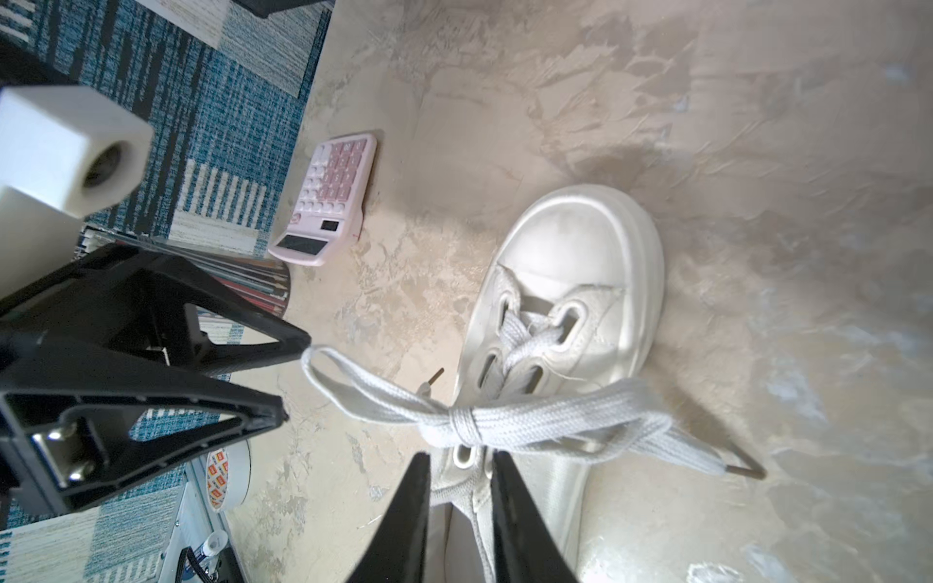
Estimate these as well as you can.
Of the white sneaker and the pink calculator, the object closer to the gripper's fingertips is the white sneaker.
Toward the pink calculator, the knot must move in the image in this vertical direction: up.
The depth of the pink calculator relative to the knot, from the camera's perspective: farther.
